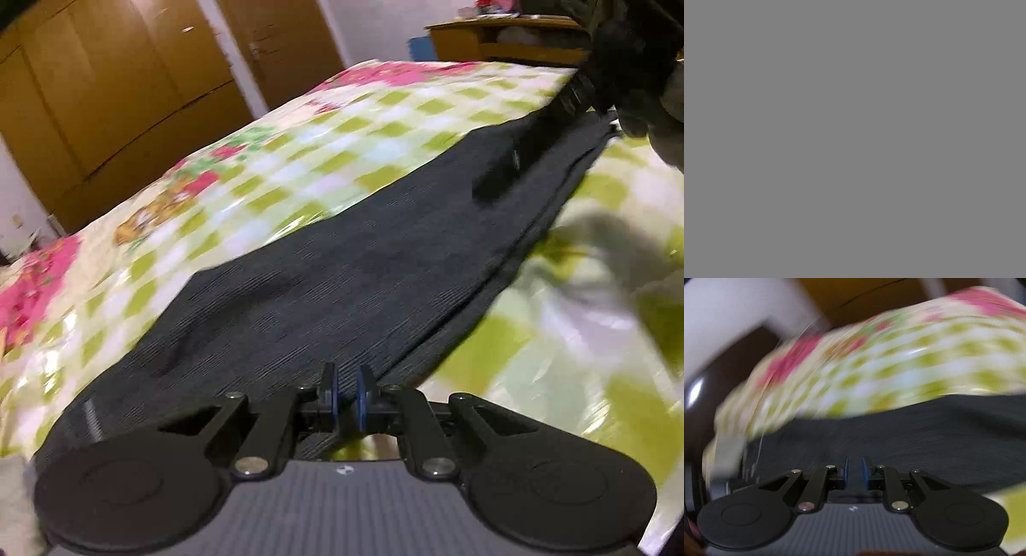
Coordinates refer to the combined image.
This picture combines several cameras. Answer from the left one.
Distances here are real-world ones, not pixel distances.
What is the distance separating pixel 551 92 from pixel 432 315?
1.926 ft

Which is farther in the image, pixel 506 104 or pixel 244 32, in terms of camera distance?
pixel 244 32

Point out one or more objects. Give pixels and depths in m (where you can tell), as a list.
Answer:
- shiny green-and-white checked sheet [324,142]: 0.506 m
- wooden desk [505,38]

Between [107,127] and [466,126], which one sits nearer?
[466,126]

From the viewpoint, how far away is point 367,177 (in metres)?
0.360

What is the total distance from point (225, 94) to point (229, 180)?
6.171ft

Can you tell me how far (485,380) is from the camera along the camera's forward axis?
153 millimetres

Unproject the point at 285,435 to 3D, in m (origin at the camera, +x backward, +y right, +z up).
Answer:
(-0.078, -0.014, -0.035)

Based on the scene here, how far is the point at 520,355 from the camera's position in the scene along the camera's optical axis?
0.151m

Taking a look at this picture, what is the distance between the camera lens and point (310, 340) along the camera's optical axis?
21.3cm

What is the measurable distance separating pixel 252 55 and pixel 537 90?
2.699 m

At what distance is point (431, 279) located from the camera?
21.4cm

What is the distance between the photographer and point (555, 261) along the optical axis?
185 mm

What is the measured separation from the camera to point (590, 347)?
0.135 meters

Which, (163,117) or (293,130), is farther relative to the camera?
(163,117)

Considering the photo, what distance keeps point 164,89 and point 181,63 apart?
0.215 metres

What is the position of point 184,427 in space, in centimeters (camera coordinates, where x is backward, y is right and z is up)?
(-7.5, -4.3, -3.5)

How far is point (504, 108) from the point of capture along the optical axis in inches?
15.84
